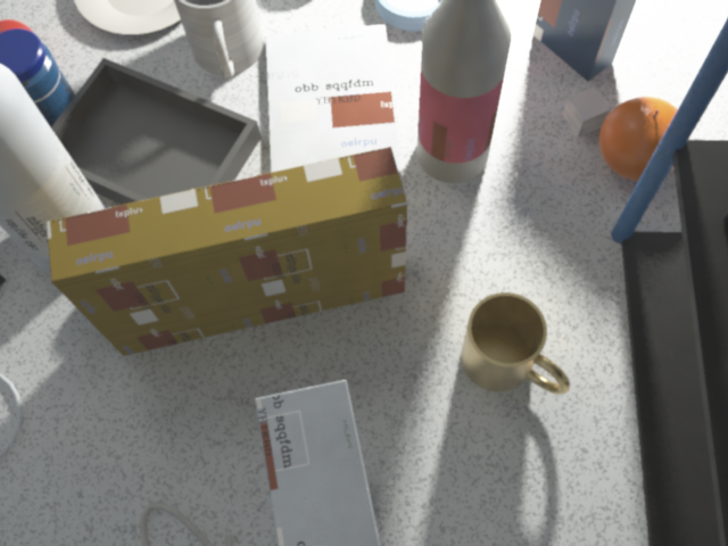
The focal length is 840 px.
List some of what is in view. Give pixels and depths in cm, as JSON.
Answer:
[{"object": "box", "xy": [236, 253], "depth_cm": 66.1}, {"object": "book", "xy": [329, 96], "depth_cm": 90.1}, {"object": "mug", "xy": [221, 31], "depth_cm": 84.0}]

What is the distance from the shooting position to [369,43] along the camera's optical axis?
36.49 inches

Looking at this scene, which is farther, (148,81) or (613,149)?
(148,81)

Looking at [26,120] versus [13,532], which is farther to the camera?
[13,532]

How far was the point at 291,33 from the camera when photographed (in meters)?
0.94

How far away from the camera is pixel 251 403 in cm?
78.2

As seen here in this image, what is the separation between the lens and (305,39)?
0.93m

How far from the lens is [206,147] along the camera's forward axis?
89.1cm

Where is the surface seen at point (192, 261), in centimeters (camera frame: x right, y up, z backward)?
(-13.4, 0.9, -65.6)

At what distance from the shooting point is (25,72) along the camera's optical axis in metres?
0.81

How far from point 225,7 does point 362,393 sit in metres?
0.41

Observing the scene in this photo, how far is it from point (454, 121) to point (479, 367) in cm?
22.4

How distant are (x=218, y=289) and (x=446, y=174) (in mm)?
274

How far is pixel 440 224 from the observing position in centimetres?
84.9

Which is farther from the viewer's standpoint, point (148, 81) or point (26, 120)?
point (148, 81)

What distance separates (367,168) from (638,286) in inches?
12.22

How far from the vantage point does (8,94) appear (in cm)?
63.4

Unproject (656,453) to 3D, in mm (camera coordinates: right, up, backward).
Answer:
(258, -159, -743)
